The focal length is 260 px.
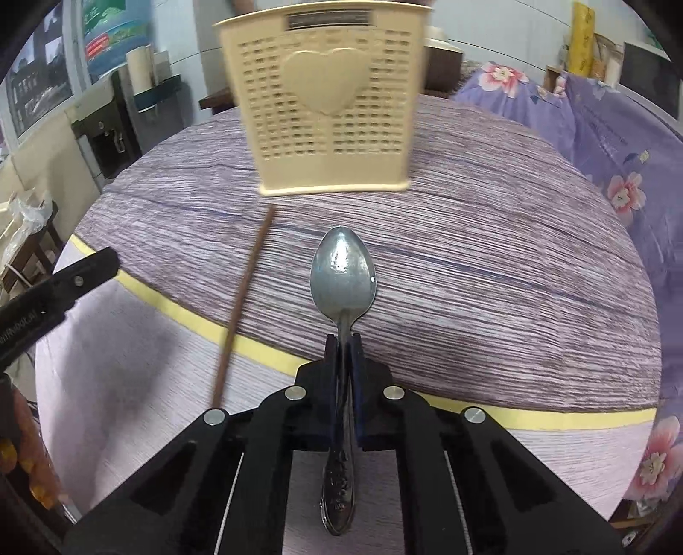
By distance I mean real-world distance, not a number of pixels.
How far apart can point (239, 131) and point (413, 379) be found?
1.306 ft

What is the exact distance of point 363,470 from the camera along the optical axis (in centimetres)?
9.2

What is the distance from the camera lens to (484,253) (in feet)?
0.542

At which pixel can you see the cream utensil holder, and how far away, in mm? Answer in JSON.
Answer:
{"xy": [328, 106], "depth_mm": 154}

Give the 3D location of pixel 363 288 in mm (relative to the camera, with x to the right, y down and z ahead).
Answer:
(10, 6, 116)

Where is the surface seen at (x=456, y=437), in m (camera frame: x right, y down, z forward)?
(0.033, 0.048, 0.061)

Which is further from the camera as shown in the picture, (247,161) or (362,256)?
(247,161)

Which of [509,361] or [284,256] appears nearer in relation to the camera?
[509,361]

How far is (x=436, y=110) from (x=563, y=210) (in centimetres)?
29.0

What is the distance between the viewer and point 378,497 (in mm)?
83

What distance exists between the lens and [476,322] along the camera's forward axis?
134mm

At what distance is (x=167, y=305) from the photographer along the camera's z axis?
0.148 metres

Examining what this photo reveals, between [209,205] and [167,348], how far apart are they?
0.445ft

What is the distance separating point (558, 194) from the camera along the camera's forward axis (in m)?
0.215

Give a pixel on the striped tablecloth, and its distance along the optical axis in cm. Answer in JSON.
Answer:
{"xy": [491, 264], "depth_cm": 15.9}

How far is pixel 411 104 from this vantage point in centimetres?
15.2

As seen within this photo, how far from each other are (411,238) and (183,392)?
0.568ft

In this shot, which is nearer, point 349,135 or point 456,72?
point 349,135

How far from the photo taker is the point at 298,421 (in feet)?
0.231

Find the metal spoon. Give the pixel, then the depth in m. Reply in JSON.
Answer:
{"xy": [343, 273], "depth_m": 0.115}
